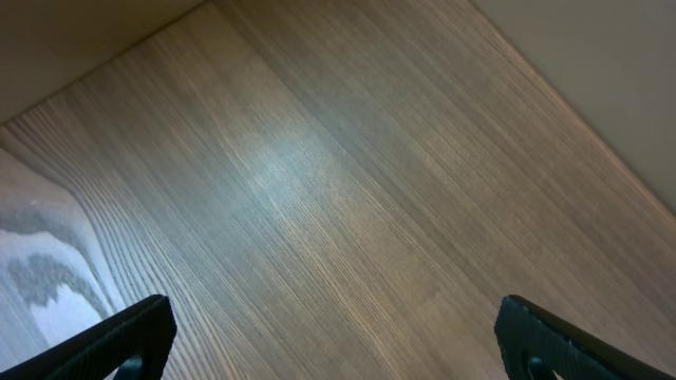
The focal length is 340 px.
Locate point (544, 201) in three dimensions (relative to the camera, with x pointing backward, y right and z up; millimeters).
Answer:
(-412, 248, -12)

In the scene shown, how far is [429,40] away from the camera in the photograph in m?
0.46

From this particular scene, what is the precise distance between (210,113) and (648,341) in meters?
0.57

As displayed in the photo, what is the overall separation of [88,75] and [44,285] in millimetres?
259

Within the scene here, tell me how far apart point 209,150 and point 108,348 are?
37.2 cm

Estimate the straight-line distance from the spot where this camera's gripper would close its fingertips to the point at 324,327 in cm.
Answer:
30.2

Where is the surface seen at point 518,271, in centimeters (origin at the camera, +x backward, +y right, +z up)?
(-39.2, 20.6, -9.3)

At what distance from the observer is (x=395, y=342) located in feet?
1.22

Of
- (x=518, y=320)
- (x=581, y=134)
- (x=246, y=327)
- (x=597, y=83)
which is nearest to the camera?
(x=518, y=320)

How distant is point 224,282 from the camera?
1.253 feet

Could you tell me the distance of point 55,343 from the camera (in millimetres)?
365

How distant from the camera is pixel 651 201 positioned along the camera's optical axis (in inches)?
16.34

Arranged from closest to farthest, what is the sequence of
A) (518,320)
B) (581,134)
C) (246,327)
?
(518,320), (246,327), (581,134)

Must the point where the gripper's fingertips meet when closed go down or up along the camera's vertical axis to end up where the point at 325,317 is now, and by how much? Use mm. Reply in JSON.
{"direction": "down", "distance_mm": 105}

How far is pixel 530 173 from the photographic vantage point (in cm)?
41.9

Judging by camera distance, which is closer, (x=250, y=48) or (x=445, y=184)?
(x=445, y=184)

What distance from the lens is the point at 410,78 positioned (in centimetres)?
44.4

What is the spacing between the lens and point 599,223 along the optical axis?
1.336 feet

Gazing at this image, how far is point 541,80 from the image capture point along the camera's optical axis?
449 mm

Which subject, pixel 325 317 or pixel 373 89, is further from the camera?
pixel 373 89

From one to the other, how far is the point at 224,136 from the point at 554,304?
17.01 inches

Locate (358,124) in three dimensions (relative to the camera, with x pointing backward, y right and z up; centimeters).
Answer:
(-42.8, 2.4, 8.3)

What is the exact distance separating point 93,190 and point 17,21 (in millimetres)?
181

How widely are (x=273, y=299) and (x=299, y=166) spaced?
0.511 ft

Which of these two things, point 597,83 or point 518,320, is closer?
point 518,320

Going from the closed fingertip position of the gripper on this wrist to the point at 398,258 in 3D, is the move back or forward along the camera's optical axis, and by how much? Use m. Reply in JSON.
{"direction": "forward", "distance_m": 0.297}

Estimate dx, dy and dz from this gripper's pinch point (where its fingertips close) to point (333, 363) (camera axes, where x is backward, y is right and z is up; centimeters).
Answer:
(-27.1, -0.5, -15.1)
